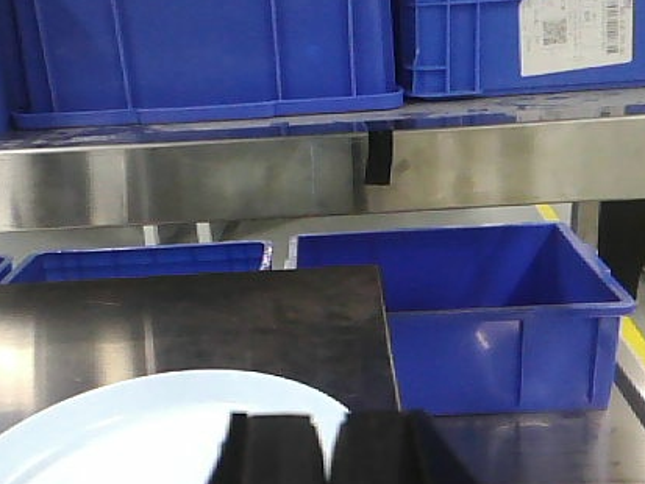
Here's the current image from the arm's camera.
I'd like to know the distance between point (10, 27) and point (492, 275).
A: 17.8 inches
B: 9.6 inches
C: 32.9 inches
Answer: C
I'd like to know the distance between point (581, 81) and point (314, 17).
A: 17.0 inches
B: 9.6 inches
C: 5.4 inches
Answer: B
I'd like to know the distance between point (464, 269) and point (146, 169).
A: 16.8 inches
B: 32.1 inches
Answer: B
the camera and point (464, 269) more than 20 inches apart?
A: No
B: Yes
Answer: B
